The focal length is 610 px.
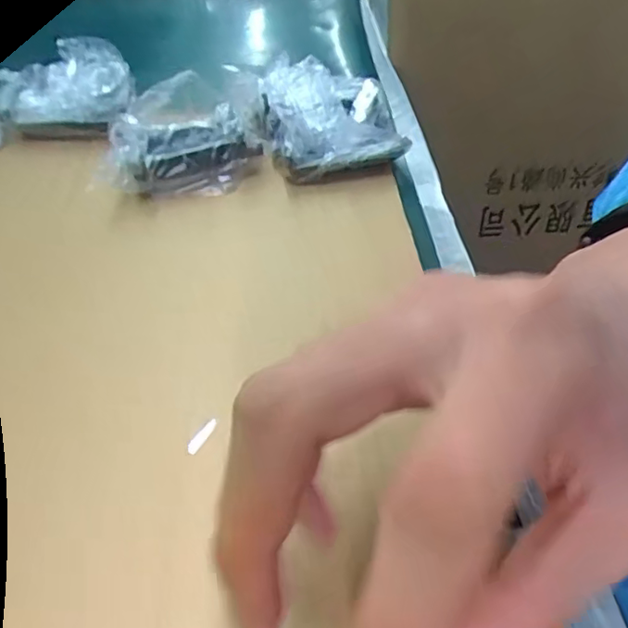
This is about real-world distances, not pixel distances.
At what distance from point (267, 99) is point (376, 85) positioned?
0.218ft

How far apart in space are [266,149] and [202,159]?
3.7 centimetres

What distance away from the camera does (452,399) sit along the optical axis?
0.398 ft

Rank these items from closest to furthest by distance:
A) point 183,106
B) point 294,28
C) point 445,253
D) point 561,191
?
1. point 445,253
2. point 183,106
3. point 561,191
4. point 294,28

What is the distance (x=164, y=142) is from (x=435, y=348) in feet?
0.875

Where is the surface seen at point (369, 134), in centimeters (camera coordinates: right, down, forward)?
(3.0, -9.9, 33.7)

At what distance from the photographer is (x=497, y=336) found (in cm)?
12.3

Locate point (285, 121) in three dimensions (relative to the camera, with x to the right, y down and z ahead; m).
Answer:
(-0.016, -0.109, 0.345)

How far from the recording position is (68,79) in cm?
37.0

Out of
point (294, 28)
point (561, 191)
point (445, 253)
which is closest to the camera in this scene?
point (445, 253)

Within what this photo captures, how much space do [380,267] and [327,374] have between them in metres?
0.186

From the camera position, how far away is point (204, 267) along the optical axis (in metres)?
0.306

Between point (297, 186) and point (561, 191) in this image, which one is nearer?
point (297, 186)

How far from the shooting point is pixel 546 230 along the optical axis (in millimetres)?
522

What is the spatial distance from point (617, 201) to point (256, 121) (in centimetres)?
21.3

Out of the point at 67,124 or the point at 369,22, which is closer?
the point at 67,124

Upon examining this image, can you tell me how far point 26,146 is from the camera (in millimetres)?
369

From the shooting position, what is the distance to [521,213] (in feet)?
1.675

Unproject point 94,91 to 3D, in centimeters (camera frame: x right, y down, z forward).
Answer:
(-13.2, -13.4, 36.6)

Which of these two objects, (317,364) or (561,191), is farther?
(561,191)

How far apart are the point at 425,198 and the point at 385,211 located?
3.1 cm

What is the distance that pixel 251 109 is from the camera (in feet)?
1.226

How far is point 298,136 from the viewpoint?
0.344 meters
